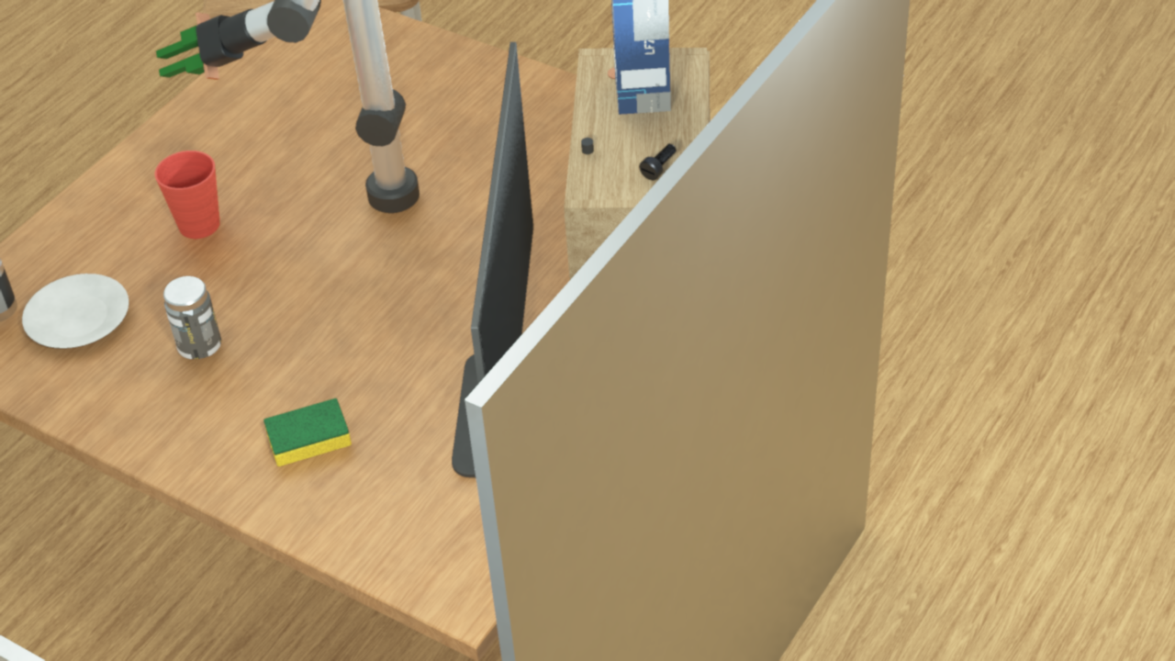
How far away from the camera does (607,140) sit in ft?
8.265

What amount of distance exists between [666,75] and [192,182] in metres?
0.751

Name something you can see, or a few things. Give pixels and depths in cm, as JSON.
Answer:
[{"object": "bolt", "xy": [656, 162], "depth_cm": 243.8}, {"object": "plate", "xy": [75, 310], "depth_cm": 267.6}]

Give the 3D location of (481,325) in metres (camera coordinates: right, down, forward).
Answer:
(-0.115, -0.005, 2.043)

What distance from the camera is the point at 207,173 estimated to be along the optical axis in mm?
2765

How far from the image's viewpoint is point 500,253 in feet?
7.268

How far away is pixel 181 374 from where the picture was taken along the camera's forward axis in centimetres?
258.2

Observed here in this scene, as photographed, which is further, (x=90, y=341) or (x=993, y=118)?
(x=993, y=118)

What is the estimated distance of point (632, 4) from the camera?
2428 millimetres

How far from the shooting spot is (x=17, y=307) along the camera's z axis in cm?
269.3

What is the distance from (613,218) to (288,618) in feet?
3.997

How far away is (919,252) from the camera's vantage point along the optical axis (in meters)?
3.878

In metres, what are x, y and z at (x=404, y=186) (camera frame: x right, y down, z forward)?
(-0.271, -0.212, 2.783)

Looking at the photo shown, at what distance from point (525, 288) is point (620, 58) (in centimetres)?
32.9

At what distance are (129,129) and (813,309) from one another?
2.159 m

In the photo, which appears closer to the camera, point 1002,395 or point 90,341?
point 90,341

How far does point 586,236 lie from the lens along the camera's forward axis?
246.0cm
